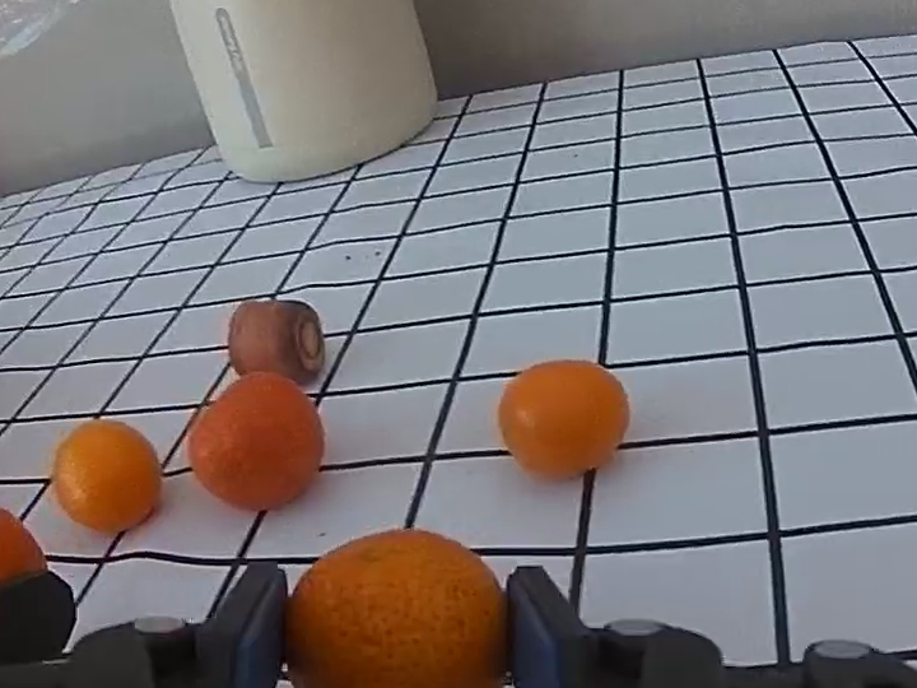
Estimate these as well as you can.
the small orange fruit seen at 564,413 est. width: 3.3 cm.
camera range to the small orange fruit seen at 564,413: 23.6 cm.
